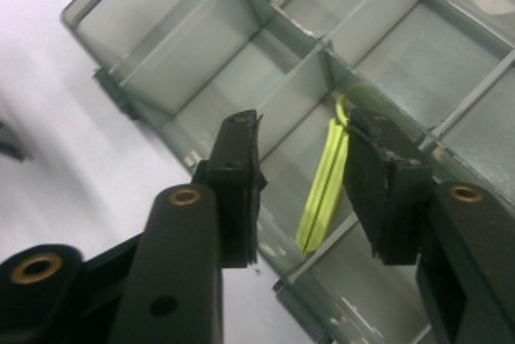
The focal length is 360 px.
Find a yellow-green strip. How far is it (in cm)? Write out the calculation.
Position in the image: (324, 190)
Endpoints: (306, 254), (346, 115)
Span in the image = √((346 - 306)² + (254 - 115)²) = 145 px
True span ≈ 6.1 cm
Distance from the camera = focal length · true span / span in the image = 360 · 6.1 / 145 = 15.1 cm
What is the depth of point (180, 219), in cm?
6.6
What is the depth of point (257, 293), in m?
0.153
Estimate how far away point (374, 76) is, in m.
0.162
